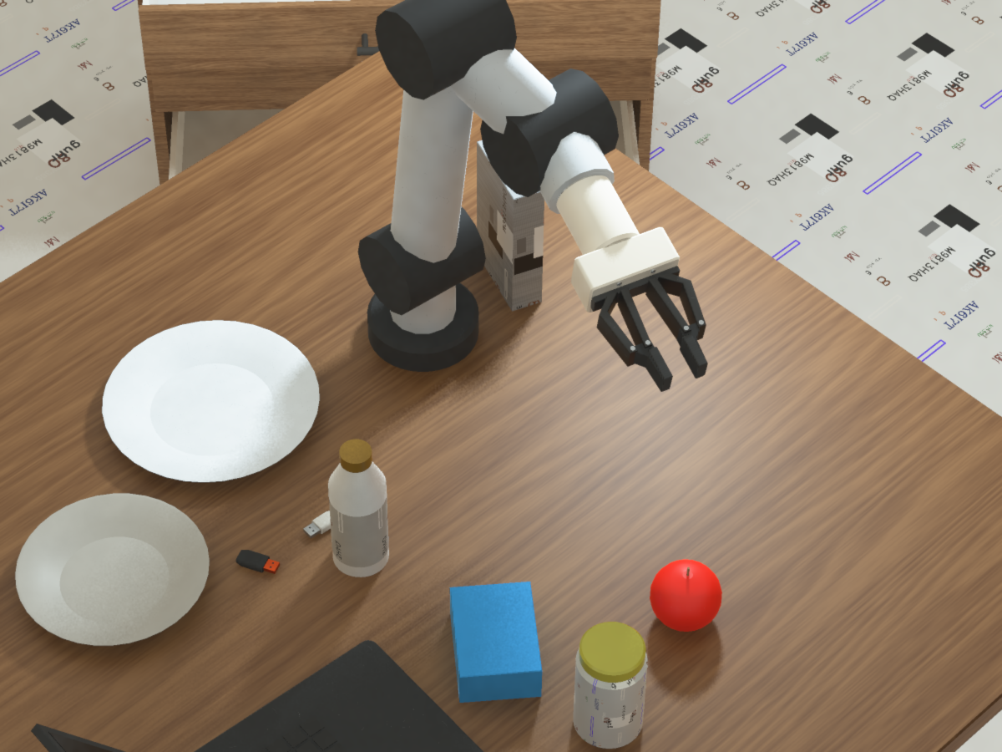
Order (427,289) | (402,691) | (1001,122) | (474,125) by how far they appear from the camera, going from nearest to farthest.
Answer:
(402,691) → (427,289) → (474,125) → (1001,122)

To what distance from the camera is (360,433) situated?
2672 millimetres

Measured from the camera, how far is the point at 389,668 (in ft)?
8.08

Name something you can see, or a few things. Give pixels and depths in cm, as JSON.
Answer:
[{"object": "jar", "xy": [609, 685], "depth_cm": 234.5}, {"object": "plug", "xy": [318, 525], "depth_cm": 257.9}]

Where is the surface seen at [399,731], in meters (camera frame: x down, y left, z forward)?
(0.322, 0.092, 2.416)

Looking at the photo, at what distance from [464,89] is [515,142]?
0.07 meters

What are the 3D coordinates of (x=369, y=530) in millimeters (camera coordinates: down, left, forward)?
(145, 123, 2501)

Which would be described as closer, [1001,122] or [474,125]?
[474,125]

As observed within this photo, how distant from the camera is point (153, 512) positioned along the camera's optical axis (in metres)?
2.58

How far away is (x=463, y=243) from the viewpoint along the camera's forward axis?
265.4 cm

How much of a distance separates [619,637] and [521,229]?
51.9 cm

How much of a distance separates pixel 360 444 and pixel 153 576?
25.3cm

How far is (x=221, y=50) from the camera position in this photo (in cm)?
338.3

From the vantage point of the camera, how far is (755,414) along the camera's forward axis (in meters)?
2.69

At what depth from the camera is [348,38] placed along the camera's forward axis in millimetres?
3378

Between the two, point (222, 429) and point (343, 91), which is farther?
point (343, 91)

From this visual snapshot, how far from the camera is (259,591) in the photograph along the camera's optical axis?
8.322ft

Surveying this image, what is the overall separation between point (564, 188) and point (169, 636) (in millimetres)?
559
